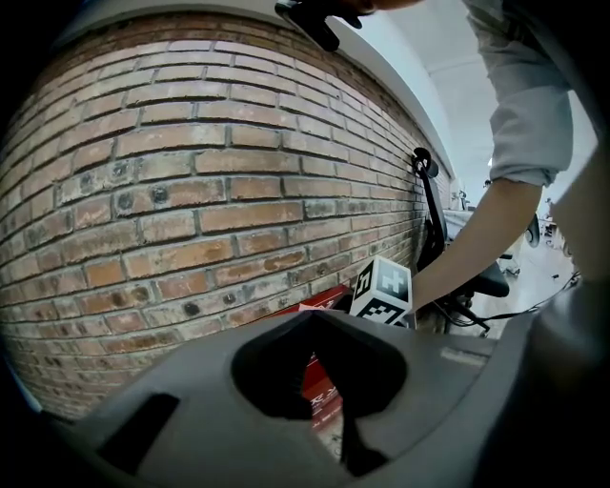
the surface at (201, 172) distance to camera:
23 cm.
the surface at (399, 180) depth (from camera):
65 cm.
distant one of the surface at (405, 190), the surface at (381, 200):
The surface at (405, 190).
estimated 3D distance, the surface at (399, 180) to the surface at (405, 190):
9 cm.
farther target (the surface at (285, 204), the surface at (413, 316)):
The surface at (285, 204).
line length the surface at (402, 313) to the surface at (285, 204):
31 cm.
